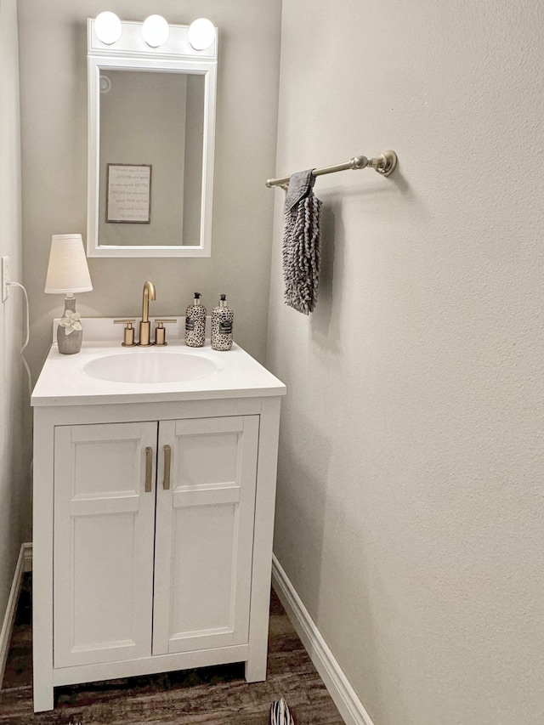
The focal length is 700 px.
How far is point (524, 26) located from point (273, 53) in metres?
1.41

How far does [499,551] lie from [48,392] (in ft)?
3.61

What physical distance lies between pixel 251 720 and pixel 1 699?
0.68 metres

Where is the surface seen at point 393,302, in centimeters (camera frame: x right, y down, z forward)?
(27, -13, 154)

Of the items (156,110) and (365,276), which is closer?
(365,276)

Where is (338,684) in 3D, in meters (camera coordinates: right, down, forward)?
(0.18, 0.87, 1.87)

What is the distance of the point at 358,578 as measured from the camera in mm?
1759

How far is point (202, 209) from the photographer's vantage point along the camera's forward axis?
2375 mm

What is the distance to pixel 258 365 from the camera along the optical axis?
2.06 m

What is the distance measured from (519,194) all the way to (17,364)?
5.41 feet

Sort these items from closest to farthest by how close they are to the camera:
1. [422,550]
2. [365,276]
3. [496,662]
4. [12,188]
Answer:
[496,662]
[422,550]
[365,276]
[12,188]

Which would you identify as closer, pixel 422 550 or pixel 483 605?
pixel 483 605

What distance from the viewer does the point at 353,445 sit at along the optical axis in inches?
70.6

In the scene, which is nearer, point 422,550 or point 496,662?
point 496,662

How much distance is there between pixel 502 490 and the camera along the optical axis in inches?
45.4

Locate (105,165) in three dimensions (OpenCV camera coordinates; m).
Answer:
(-0.54, -0.64, 2.27)

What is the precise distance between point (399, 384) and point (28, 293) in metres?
1.36

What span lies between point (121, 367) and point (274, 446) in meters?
0.61

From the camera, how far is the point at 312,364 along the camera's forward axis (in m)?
2.09

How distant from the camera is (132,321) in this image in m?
2.34

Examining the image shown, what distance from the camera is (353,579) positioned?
5.88 ft

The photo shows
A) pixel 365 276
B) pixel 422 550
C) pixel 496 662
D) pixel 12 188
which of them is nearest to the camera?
pixel 496 662

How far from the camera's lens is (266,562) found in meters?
1.94
